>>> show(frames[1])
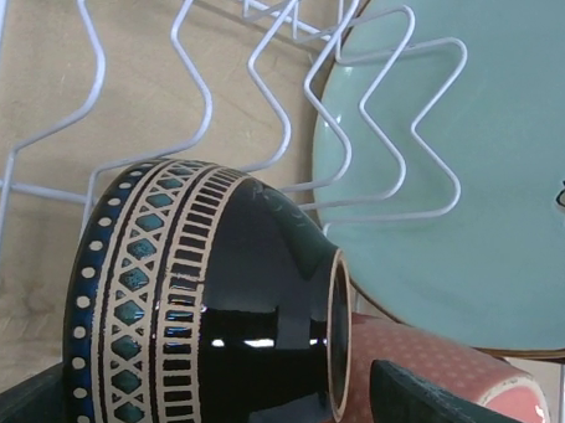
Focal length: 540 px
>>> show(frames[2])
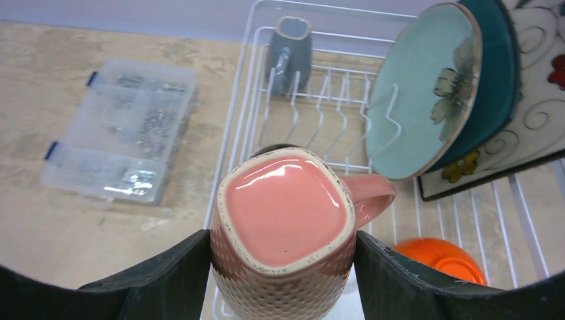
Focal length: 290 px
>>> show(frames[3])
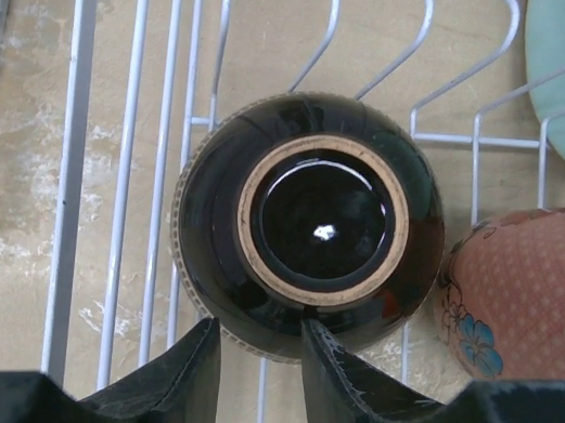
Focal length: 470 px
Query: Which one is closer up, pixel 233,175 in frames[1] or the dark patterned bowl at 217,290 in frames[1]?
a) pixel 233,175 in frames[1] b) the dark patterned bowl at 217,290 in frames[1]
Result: b) the dark patterned bowl at 217,290 in frames[1]
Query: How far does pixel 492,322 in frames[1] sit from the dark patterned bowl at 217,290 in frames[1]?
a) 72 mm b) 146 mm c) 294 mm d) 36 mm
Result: b) 146 mm
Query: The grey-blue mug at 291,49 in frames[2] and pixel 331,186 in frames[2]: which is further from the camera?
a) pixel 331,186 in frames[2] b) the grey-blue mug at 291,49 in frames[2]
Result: b) the grey-blue mug at 291,49 in frames[2]
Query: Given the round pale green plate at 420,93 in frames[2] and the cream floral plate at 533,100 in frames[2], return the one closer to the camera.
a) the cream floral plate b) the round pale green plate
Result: a) the cream floral plate
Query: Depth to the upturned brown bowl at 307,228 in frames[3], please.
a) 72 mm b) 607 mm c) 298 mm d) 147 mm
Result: d) 147 mm
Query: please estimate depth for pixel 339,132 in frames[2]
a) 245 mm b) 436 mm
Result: b) 436 mm
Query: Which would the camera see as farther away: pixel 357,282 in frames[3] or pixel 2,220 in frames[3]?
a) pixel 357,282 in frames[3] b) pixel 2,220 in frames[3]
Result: b) pixel 2,220 in frames[3]
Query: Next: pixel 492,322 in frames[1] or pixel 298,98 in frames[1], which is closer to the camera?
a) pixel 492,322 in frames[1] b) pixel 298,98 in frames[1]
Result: a) pixel 492,322 in frames[1]
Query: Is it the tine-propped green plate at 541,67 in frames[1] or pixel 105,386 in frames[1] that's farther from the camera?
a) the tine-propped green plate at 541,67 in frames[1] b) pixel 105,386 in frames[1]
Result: a) the tine-propped green plate at 541,67 in frames[1]
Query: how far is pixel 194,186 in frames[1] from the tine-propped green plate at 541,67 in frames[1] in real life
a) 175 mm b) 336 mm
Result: a) 175 mm
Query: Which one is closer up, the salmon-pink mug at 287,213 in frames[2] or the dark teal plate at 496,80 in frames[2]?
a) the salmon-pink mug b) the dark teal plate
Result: a) the salmon-pink mug
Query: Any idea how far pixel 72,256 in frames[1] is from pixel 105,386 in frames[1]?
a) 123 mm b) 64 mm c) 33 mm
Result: a) 123 mm
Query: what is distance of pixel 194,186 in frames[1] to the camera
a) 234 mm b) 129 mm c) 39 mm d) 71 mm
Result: b) 129 mm
